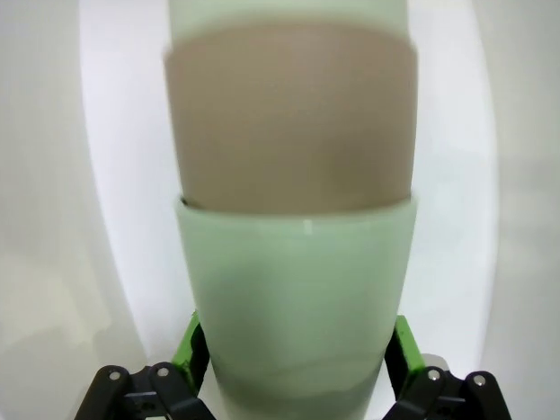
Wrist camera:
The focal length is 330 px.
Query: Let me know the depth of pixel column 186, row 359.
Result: Roughly 100 millimetres.
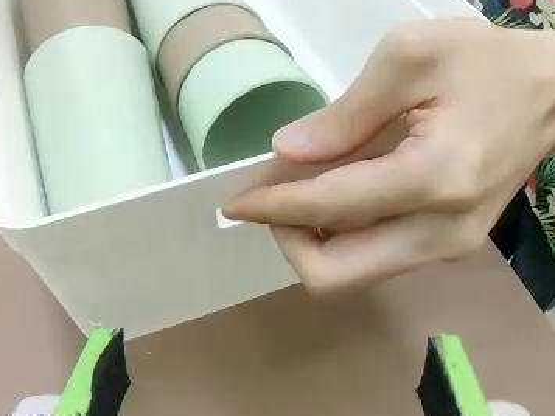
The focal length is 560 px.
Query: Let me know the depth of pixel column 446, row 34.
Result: Roughly 190 millimetres.
